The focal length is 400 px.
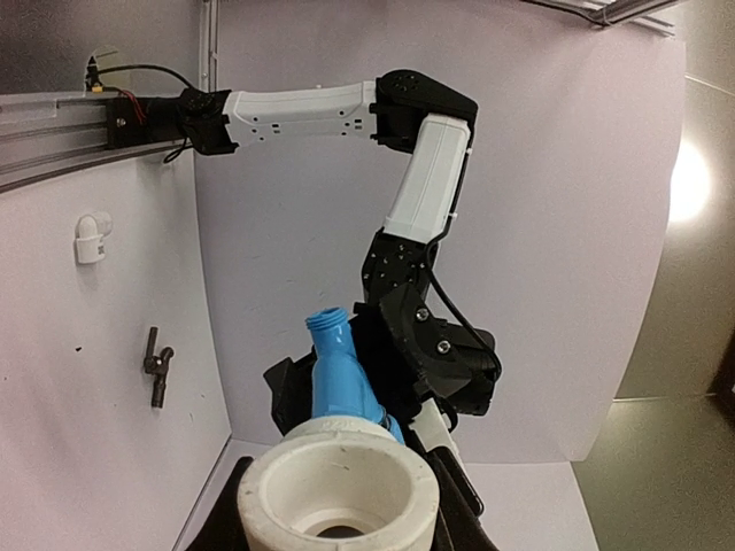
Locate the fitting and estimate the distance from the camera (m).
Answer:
(338, 488), 0.070 m

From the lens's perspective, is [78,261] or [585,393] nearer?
[78,261]

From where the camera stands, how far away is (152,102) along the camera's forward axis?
480 mm

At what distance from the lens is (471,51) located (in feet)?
1.930

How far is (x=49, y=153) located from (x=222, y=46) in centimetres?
42.2

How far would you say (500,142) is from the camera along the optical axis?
2.110 ft

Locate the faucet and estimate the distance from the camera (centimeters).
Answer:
(342, 379), 13.9 centimeters

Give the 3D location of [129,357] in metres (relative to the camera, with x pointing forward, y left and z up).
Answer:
(0.526, 0.350, -0.124)

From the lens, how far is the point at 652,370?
118.9 cm

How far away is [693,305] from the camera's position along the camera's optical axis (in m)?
1.080

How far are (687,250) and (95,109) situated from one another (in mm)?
1572

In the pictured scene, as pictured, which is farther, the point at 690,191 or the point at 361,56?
the point at 690,191

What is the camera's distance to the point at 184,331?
2.312 ft

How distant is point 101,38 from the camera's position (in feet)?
1.208

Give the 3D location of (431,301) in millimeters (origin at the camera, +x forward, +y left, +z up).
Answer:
(770, -142, -49)

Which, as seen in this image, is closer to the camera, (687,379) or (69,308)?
(69,308)

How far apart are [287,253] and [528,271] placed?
0.472 m

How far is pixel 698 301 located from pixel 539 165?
104.2cm

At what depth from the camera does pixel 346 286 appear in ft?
2.537
